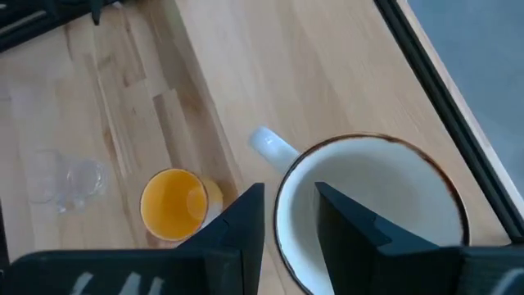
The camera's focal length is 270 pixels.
Query: Estimate where the cup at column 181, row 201 is relative to the camera in 3D, returning x, y, z in cm with axes x right, y up, z backward.
Result: (-12.6, -7.9, -39.2)
Query: What move, in cm along the camera axes (x right, y up, z backward), would bring the gripper's fingertips exactly to the handle?
Result: (-0.6, 1.6, -14.7)
